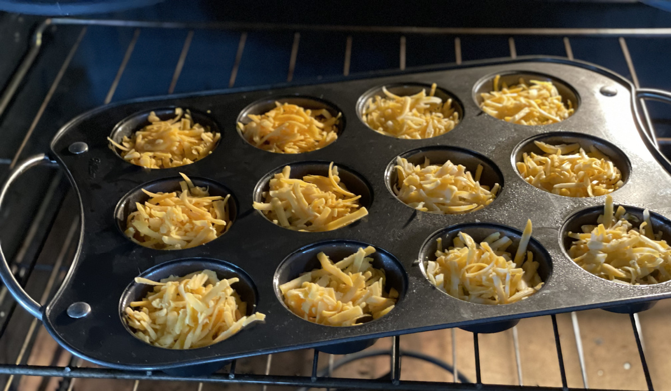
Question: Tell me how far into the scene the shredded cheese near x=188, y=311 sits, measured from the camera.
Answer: 0.479 m

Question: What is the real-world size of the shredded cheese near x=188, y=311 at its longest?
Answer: 0.072 m

